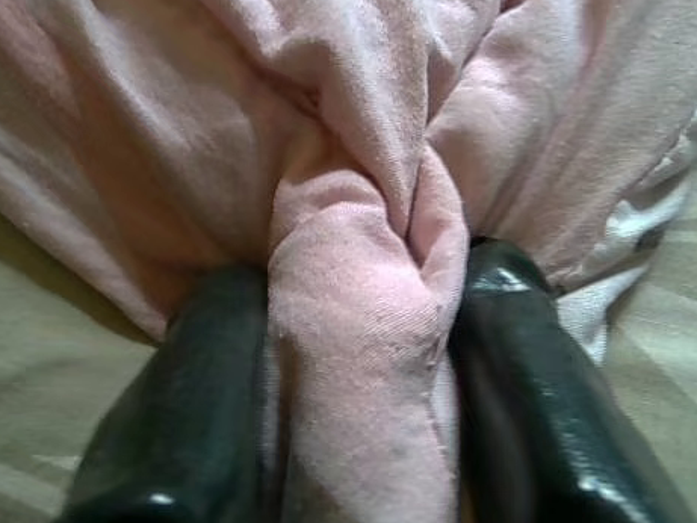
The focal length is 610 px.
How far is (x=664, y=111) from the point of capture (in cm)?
10.4

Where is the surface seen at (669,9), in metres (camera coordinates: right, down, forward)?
(0.053, -0.042, 0.102)

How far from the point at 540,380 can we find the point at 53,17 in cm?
8.0

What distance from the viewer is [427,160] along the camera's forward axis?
0.293 feet

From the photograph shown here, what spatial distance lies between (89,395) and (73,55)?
0.159 feet

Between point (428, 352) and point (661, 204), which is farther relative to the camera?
point (661, 204)

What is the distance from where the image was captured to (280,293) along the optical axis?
0.080m

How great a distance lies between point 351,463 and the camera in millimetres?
65

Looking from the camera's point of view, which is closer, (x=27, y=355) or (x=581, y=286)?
(x=27, y=355)

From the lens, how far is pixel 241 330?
0.075 meters

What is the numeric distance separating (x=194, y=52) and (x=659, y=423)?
88mm

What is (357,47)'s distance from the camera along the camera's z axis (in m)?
0.082

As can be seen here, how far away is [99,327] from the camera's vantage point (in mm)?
88

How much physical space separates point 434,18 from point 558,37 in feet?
0.069

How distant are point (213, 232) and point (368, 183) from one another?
0.082ft

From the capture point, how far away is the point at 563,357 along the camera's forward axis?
6.8cm

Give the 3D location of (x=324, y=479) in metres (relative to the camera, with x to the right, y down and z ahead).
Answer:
(-0.003, 0.024, 0.066)

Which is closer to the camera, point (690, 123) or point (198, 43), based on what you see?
point (198, 43)

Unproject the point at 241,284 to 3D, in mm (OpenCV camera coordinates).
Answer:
(-16, 3, 86)

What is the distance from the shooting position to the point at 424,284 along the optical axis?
7.9cm
